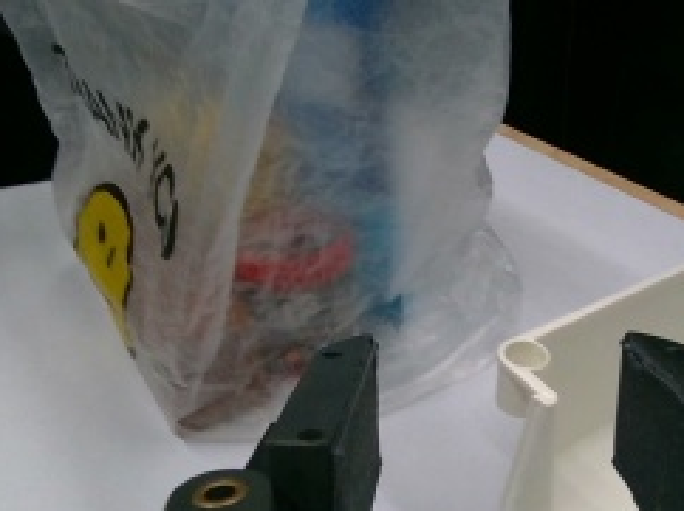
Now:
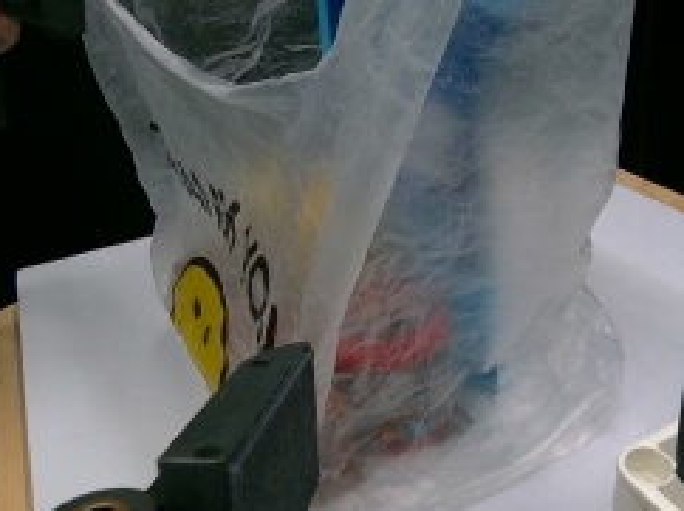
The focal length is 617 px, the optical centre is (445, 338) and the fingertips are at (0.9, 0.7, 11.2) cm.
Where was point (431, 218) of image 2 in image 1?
[328, 124]
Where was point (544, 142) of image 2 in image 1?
[434, 56]
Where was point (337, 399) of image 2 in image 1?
[241, 310]
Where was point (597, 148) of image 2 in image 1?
[485, 66]
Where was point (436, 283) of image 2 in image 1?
[337, 197]
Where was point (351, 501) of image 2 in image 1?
[257, 415]
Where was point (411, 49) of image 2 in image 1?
out of view
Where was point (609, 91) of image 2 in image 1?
[493, 9]
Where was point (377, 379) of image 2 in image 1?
[280, 293]
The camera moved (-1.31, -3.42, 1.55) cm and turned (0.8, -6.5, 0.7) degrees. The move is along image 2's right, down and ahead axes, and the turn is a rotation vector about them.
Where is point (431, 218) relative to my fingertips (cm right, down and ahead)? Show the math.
In image 1: (328, 124)
Lens distortion: small
Corrected for the turn = (328, 124) rotated by (-0.8, 6.5, -0.7) degrees = (397, 138)
Parallax in y = 138 - 218 = -80 px
Pixels from centre = 138 - 338 = -200 px
Depth = (focal length · move down - pixels from centre · move ahead) / parallax = (617 · (-3.42) - (-200) · 1.55) / (-80) = (-2110.14 - (-310)) / (-80) = -1800.14 / (-80) = 22.5 cm
Right of the camera = (x - centre x) · depth / focal length = (431 - 445) · 22.5 / 617 = -0.5 cm
Down from the camera = (y - centre y) · depth / focal length = (218 - 338) · 22.5 / 617 = -4.4 cm
Offset = (right, down, depth) - fingertips = (-0.5, -4.4, 22.5) - (0.9, 0.7, 11.2) = (-1.4, -5.1, 11.3) cm
Would the fingertips close on that exact spot? no
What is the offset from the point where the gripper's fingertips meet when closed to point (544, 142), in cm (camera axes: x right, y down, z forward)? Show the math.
In image 1: (434, 56)
Lens distortion: small
Corrected for the turn = (434, 56) rotated by (-0.8, 6.5, -0.7) degrees = (501, 65)
Parallax in y = 65 - 142 = -77 px
Pixels from centre = 65 - 338 = -273 px
Depth = (focal length · move down - pixels from centre · move ahead) / parallax = (617 · (-3.42) - (-273) · 1.55) / (-77) = (-2110.14 - (-423.15)) / (-77) = -1686.99 / (-77) = 21.9 cm
Right of the camera = (x - centre x) · depth / focal length = (544 - 445) · 21.9 / 617 = 3.5 cm
Down from the camera = (y - centre y) · depth / focal length = (142 - 338) · 21.9 / 617 = -7.0 cm
Offset = (right, down, depth) - fingertips = (3.5, -7.0, 21.9) - (0.9, 0.7, 11.2) = (2.6, -7.7, 10.7) cm
Would the fingertips close on that exact spot? no
